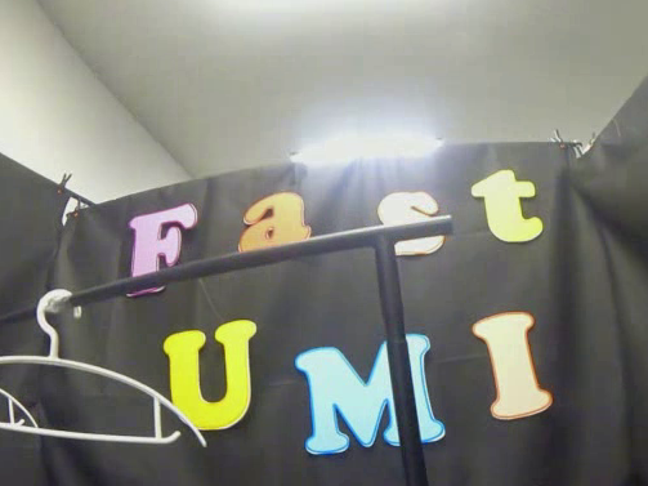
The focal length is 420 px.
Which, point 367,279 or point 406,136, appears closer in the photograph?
point 367,279

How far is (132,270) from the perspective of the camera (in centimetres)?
133.9

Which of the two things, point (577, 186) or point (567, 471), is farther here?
point (577, 186)

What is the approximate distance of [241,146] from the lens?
127.05 inches

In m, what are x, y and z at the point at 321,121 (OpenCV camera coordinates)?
(-0.059, -0.987, 2.867)

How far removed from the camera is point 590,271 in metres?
0.944

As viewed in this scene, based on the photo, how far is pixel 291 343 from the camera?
1.067 metres

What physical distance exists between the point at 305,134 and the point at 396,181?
6.242 ft

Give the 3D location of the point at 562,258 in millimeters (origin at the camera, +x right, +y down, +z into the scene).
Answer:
(658, 28, 1017)

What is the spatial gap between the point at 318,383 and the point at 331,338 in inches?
5.42

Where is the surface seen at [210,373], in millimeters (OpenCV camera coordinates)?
(-332, 387, 1073)

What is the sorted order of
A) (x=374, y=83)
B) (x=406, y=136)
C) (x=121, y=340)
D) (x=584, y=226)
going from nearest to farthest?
(x=584, y=226) → (x=121, y=340) → (x=374, y=83) → (x=406, y=136)

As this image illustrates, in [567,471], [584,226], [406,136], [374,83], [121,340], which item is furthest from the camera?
[406,136]

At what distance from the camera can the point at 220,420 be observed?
3.269 feet

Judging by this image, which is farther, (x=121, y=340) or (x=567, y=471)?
(x=121, y=340)

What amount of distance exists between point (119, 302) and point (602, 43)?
8.838 ft

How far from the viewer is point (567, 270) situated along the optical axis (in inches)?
39.14

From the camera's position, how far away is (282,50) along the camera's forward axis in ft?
7.218

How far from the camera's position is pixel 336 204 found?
128.4 centimetres

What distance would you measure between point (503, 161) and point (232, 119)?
7.155 feet

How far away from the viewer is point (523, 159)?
1.246 meters

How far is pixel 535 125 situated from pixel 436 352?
2.368 m

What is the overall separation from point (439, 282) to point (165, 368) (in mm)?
850
